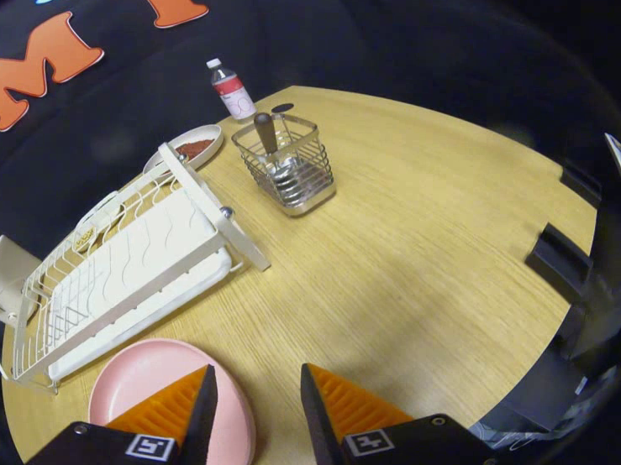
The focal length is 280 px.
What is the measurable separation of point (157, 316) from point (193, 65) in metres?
0.692

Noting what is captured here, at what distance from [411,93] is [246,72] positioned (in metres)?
0.531

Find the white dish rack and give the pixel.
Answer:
[127, 281]

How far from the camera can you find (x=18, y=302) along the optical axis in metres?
0.288

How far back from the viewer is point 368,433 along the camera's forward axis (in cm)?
6.7

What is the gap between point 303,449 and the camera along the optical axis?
0.136m

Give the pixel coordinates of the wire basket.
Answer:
(286,168)

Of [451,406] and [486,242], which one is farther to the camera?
[486,242]

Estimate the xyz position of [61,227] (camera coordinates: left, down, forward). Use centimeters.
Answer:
(71.1, -4.0, 56.0)

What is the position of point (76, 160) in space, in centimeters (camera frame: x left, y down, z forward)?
(58.0, -24.1, 49.9)

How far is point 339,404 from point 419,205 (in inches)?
9.76

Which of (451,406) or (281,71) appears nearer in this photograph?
(451,406)

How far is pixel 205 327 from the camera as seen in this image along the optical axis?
24.0 cm

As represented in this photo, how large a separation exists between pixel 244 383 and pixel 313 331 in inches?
3.04

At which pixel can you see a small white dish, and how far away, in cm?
(194,147), 53.9 cm

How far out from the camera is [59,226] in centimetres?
55.1

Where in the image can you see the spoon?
(268, 137)

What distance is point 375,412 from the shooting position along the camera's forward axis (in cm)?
8.7

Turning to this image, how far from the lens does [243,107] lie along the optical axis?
0.515 metres

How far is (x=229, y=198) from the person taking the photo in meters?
0.399

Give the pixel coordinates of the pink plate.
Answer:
[160,382]

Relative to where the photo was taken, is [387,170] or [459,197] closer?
[459,197]

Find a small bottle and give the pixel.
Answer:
(231, 90)
